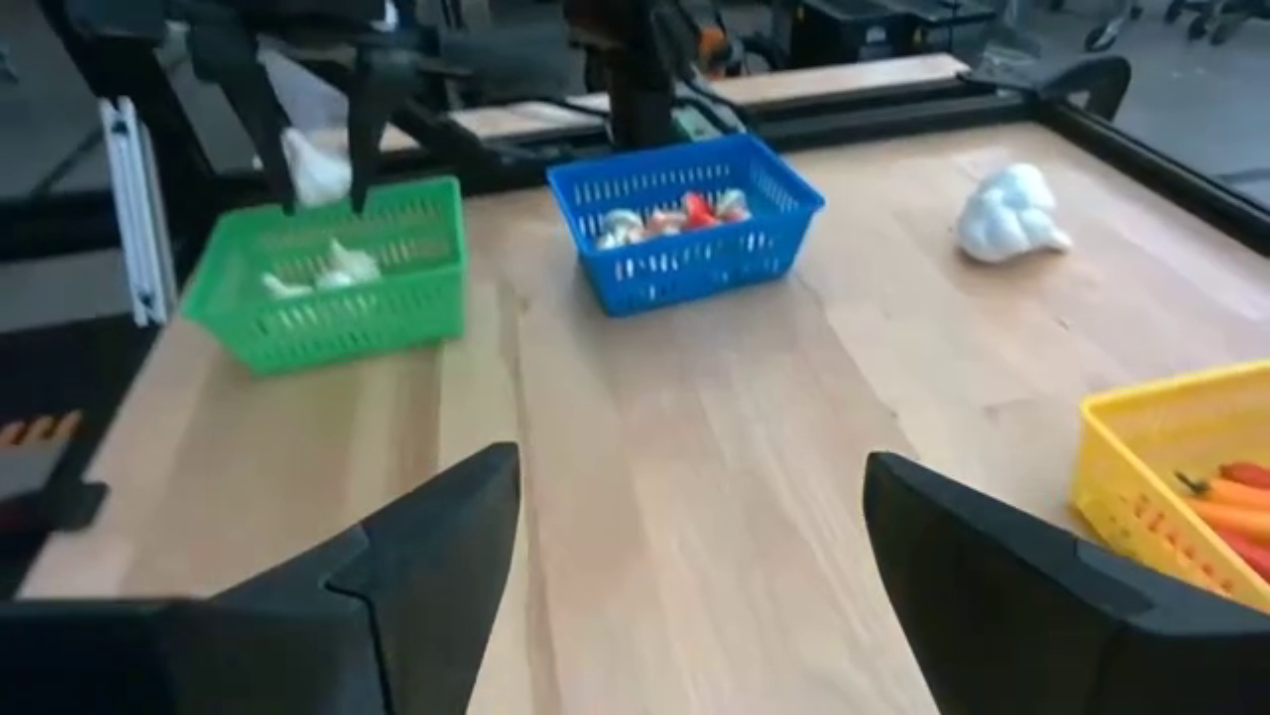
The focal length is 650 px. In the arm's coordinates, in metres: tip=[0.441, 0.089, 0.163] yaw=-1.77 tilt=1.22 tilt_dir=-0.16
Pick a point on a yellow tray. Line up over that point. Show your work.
Yellow tray: pixel (1183, 424)
Going straight down, the gripper lands: below the image
Offset right in the image: about 0.215 m
Offset up in the image: about 0.125 m
Image right, in the arm's axes = (cos(yaw), sin(yaw)) = (cos(-1.77), sin(-1.77)) = (-0.198, -0.980)
Image up, in the arm's axes = (-sin(yaw), cos(yaw)) = (0.980, -0.198)
Move = offset right * image right + offset up * image up = 0.215 * (-0.198, -0.980) + 0.125 * (0.980, -0.198) = (0.080, -0.235) m
New position = tip + move = (0.441, 0.089) + (0.080, -0.235) = (0.521, -0.146) m
Distance to move = sqrt(0.080^2 + (-0.235)^2) = 0.248 m
Lined up before moving (within 0.02 m)? 0.248 >= 0.02, so no
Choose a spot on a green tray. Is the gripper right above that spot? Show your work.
Green tray: pixel (284, 334)
Going straight down, the gripper lands: below the image
Offset right in the image: about -0.225 m
Offset up in the image: about 0.214 m
Image right, in the arm's axes = (cos(yaw), sin(yaw)) = (cos(-1.77), sin(-1.77)) = (-0.198, -0.980)
Image up, in the arm's axes = (-sin(yaw), cos(yaw)) = (0.980, -0.198)
Move = offset right * image right + offset up * image up = -0.225 * (-0.198, -0.980) + 0.214 * (0.980, -0.198) = (0.254, 0.178) m
New position = tip + move = (0.441, 0.089) + (0.254, 0.178) = (0.695, 0.267) m
Distance to move = sqrt(0.254^2 + 0.178^2) = 0.310 m
Lined up (within 0.02 m)? 0.310 >= 0.02, so no
